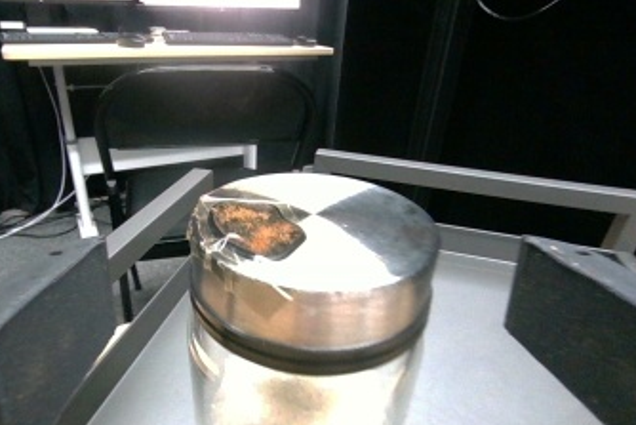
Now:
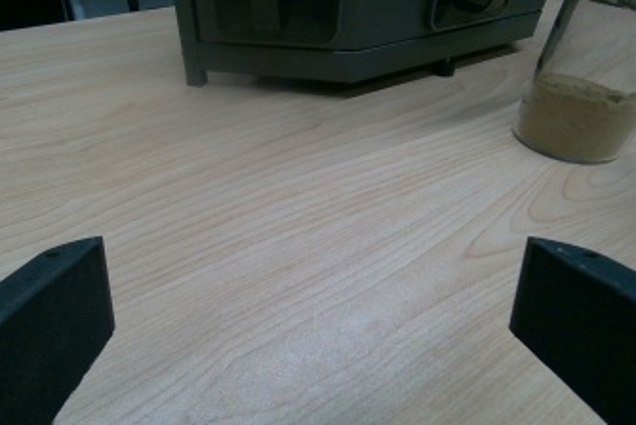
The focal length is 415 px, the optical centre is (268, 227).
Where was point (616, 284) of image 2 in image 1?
on the gripper
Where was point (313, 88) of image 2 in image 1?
out of view
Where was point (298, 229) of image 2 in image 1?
out of view
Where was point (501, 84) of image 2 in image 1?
out of view
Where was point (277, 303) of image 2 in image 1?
out of view
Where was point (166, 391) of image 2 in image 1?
out of view
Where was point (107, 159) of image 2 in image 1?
out of view
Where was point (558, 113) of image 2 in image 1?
out of view
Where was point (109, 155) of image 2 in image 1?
out of view
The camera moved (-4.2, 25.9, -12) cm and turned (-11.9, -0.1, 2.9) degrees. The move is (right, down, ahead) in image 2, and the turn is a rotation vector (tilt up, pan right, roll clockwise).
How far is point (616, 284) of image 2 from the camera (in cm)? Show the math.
In image 1: it moves with the camera, so can't triangulate
Estimated depth ≈ 6.8 cm
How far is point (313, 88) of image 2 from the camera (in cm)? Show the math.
In image 1: out of view, so can't triangulate
Estimated depth ≈ 26.5 cm
